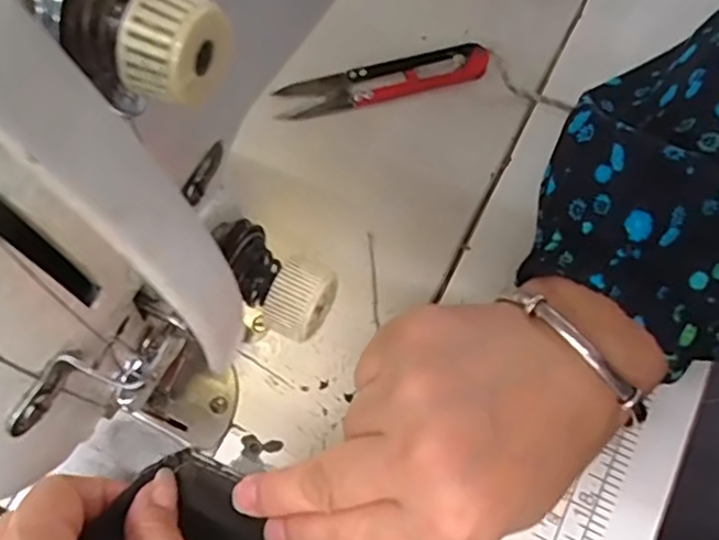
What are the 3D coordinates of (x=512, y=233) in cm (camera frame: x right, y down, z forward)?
(6.8, -1.6, 30.2)

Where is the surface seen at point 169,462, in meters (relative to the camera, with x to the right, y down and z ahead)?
(-0.077, 0.078, 0.269)

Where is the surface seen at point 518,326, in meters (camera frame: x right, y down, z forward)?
(0.054, 0.019, 0.232)

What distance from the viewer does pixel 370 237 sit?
0.307m

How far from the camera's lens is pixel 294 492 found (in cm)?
24.1

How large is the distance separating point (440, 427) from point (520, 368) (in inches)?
1.44

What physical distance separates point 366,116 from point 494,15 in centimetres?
8.9

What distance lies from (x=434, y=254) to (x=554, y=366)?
0.095 meters

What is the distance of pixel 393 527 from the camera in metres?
0.210

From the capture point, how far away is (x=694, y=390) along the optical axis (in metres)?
0.270

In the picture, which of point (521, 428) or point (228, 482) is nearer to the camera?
point (521, 428)

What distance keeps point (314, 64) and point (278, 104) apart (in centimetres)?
4.6

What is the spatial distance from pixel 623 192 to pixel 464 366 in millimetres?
87

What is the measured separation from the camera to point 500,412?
0.683 ft

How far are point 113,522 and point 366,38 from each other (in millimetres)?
270

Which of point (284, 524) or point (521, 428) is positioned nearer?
point (521, 428)

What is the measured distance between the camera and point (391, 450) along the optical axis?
20.7 centimetres

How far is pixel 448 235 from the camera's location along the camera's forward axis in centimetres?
31.0

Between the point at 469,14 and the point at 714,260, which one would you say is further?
the point at 469,14

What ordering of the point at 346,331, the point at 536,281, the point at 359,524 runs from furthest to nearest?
the point at 346,331 → the point at 536,281 → the point at 359,524

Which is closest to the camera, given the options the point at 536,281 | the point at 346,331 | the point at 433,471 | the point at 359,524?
the point at 433,471

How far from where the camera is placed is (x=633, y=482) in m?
0.266

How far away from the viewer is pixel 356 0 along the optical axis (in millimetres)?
365
